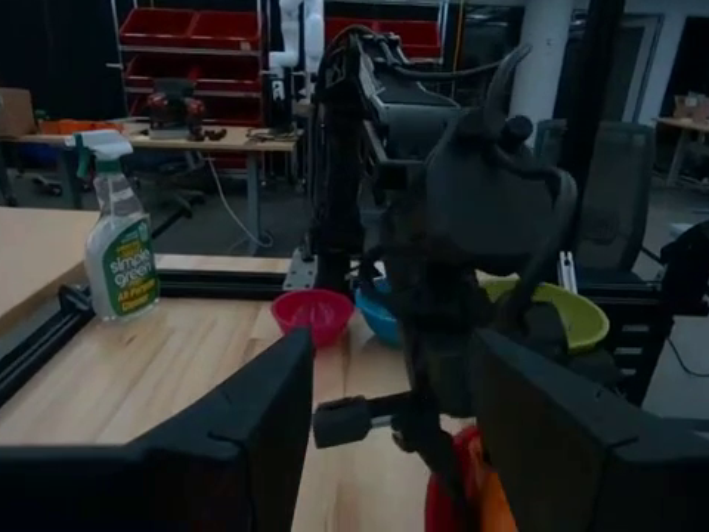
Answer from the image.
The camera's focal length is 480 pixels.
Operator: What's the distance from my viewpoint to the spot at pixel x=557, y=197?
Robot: 24 centimeters.
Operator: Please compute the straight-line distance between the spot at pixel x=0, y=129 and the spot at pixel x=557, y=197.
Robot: 314 centimeters.
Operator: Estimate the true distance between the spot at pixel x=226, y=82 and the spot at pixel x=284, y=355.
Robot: 387 centimeters.
